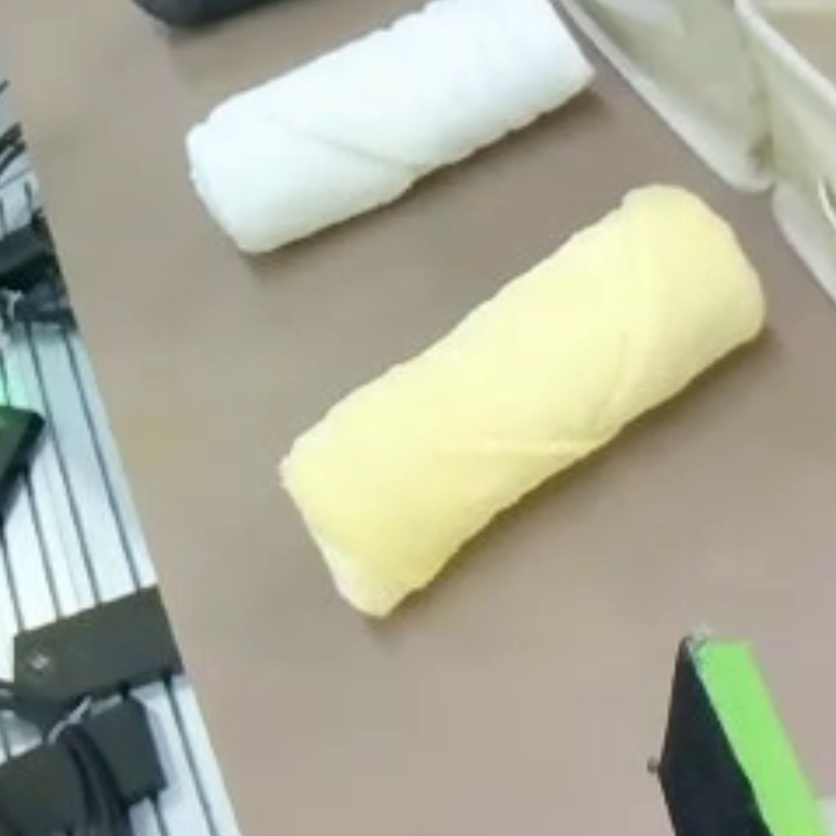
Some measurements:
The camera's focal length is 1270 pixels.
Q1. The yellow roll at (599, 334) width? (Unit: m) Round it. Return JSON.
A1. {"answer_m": 0.08}

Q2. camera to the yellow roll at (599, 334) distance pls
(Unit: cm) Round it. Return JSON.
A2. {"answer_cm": 52}

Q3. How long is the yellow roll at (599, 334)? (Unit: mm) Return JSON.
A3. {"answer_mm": 217}

